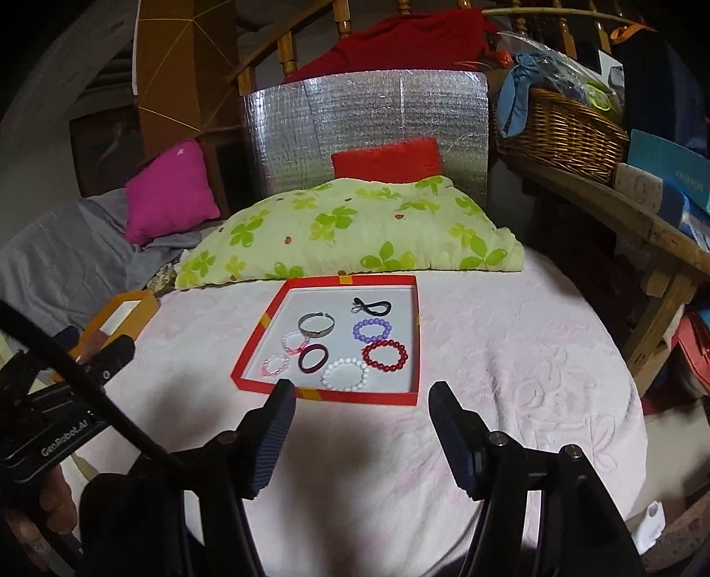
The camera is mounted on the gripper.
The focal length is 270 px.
please estimate depth for the point at (304, 390)
Reply in plain English.
The point at (304, 390) sits about 0.343 metres away.

Check whether the point at (260, 146) lies at a greater depth than the point at (357, 420).
yes

Say whether the point at (346, 446) sits closer to the lens than the point at (480, 92) does.
yes

